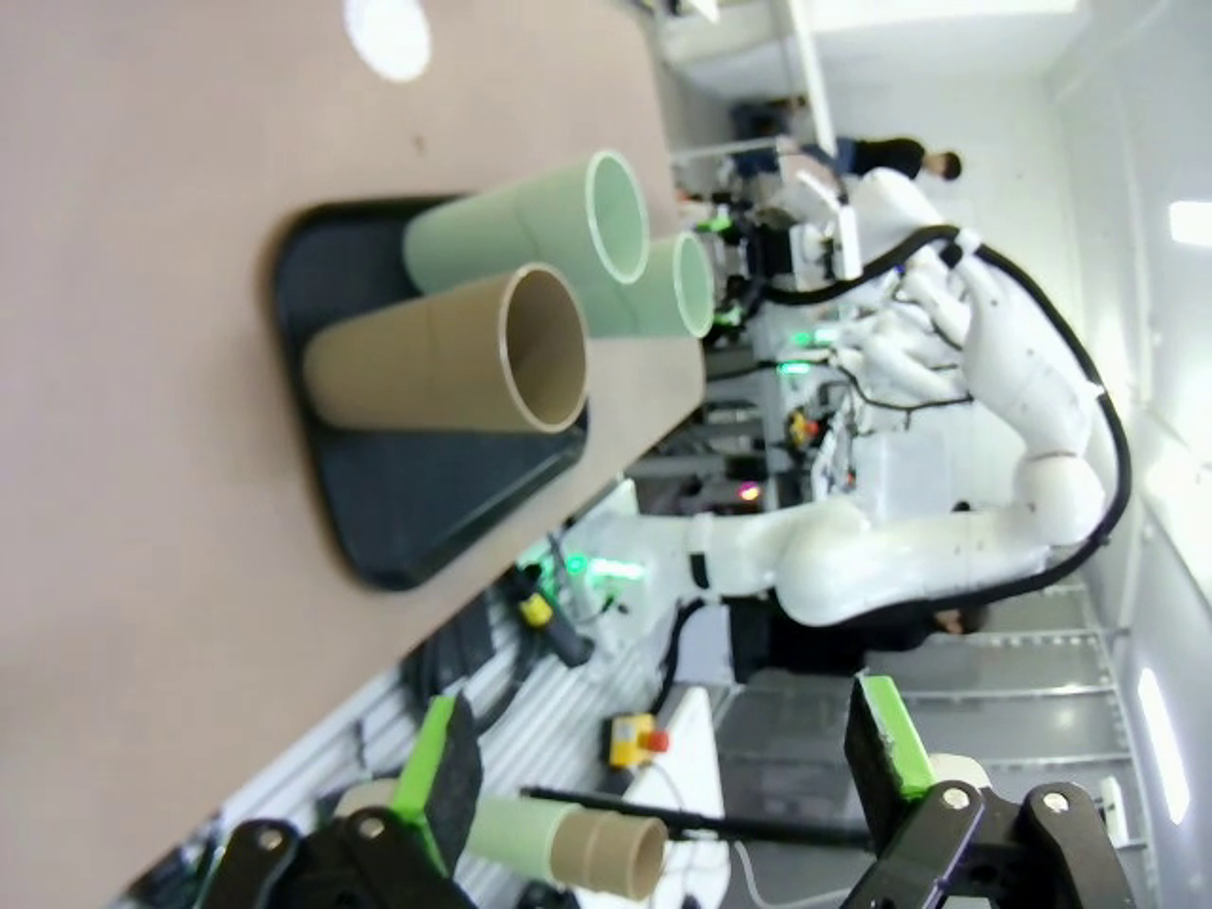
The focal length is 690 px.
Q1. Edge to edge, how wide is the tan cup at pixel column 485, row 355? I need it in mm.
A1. 72 millimetres.

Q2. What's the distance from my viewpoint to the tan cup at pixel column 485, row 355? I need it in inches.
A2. 12.3 inches.

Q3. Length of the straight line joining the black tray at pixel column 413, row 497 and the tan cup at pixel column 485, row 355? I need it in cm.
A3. 20.0 centimetres.

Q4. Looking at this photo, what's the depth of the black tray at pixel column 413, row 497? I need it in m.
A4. 0.480 metres.

